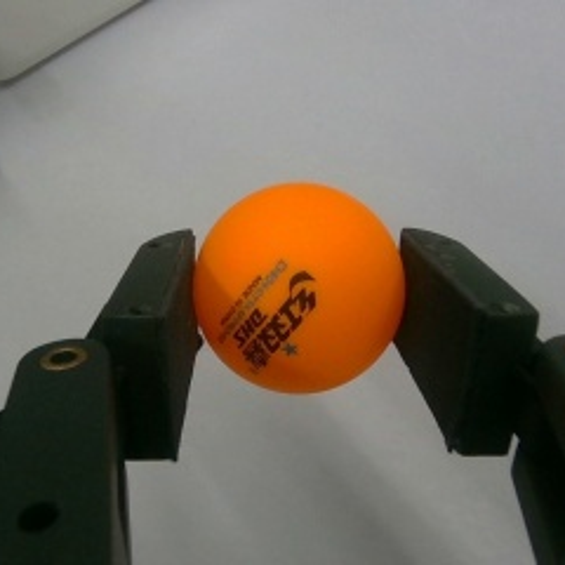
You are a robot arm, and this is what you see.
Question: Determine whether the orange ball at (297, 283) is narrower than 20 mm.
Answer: nope

